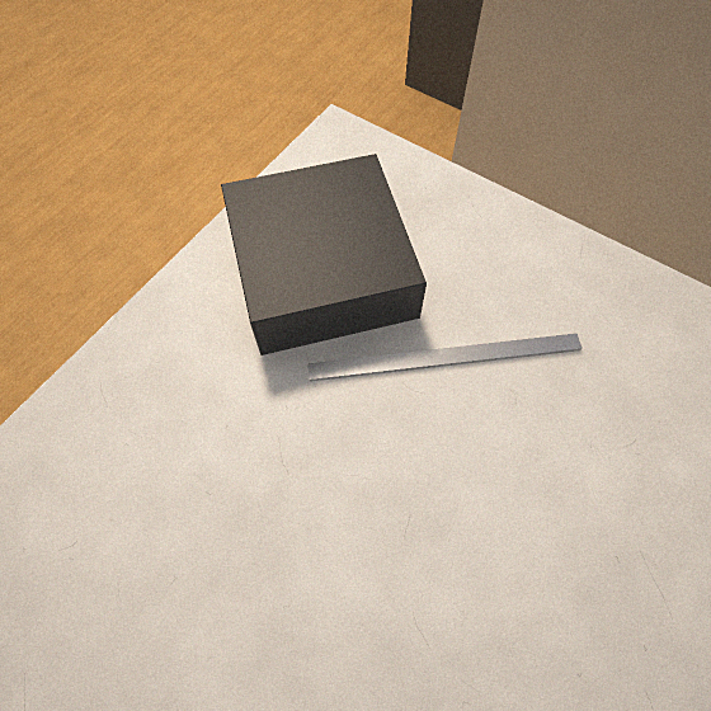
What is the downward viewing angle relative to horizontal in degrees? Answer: 63
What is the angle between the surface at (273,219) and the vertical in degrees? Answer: 90
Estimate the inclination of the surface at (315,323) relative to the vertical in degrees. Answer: 0
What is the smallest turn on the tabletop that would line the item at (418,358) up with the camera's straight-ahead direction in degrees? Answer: 83
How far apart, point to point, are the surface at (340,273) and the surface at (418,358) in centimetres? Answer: 8
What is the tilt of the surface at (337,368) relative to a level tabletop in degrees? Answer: 1
